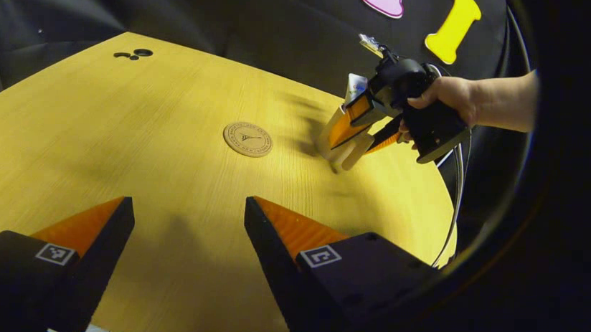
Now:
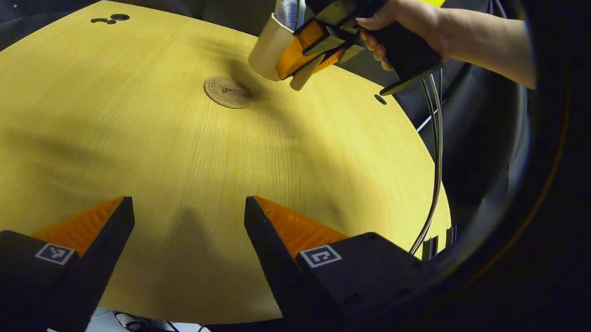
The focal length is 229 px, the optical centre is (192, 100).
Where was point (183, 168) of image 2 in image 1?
[194, 218]
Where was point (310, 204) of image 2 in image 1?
hidden
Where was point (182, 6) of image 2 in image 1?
[206, 43]
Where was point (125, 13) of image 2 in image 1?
[148, 48]
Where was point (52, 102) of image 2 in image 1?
[69, 141]
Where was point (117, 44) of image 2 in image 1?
[140, 82]
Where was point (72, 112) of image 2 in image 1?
[88, 153]
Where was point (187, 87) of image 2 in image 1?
[206, 133]
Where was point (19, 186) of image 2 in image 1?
[30, 221]
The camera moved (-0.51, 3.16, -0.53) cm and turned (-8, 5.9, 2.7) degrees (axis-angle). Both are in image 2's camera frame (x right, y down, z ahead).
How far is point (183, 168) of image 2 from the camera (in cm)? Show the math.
Same point in image 1: (194, 218)
Lens distortion: too large to triangulate
Estimated depth: about 25.9 cm
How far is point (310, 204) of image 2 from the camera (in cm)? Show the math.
Same point in image 1: hidden, so can't triangulate
Estimated depth: about 24.5 cm
